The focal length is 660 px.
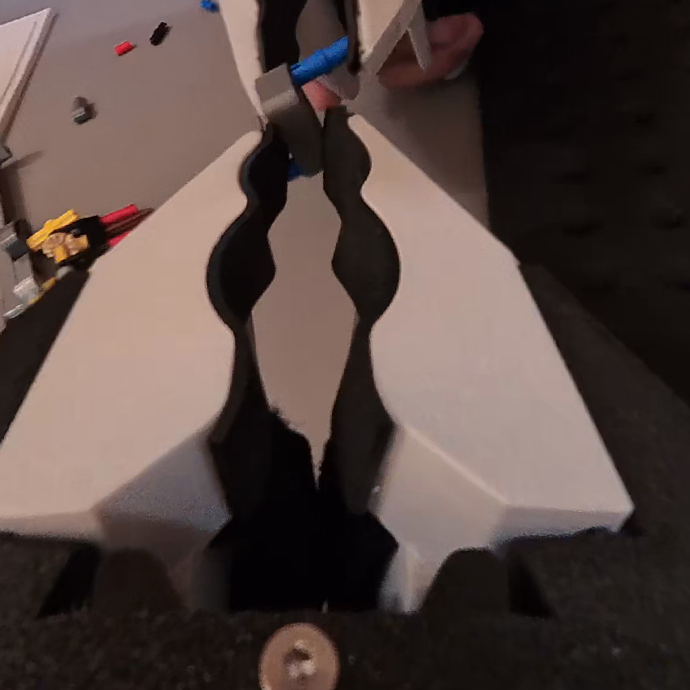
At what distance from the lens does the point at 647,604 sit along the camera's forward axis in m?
0.07

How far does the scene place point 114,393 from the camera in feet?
0.26

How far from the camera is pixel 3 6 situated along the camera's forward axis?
43.8 cm

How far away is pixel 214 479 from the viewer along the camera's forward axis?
0.237 ft

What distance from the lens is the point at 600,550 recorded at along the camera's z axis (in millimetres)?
69

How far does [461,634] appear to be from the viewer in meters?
0.06

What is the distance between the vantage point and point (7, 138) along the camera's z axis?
0.34m
